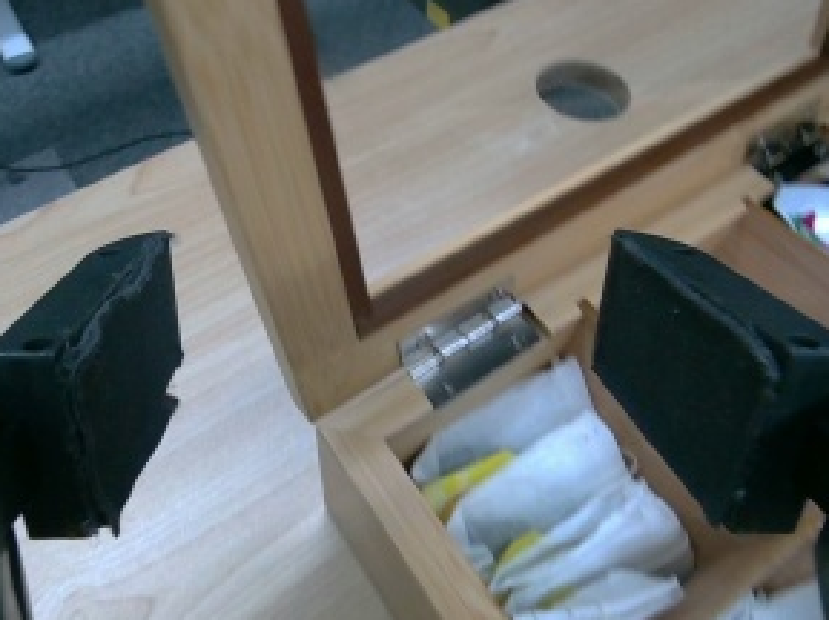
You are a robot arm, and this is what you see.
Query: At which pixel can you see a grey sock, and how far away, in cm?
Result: No grey sock visible.
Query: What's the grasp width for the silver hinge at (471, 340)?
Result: Roughly 2 cm.
